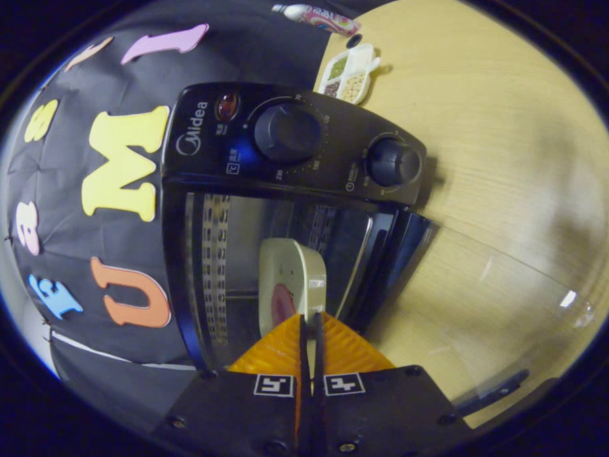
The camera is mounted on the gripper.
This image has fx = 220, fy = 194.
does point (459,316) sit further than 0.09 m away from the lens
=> Yes
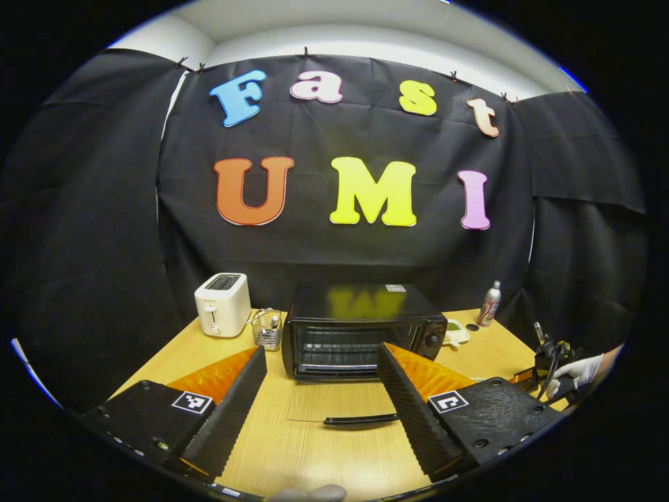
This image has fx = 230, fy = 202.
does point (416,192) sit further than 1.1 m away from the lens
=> No
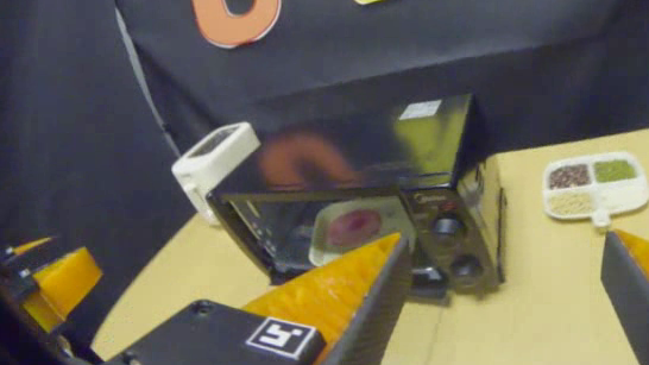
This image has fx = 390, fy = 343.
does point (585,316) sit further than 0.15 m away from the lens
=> Yes
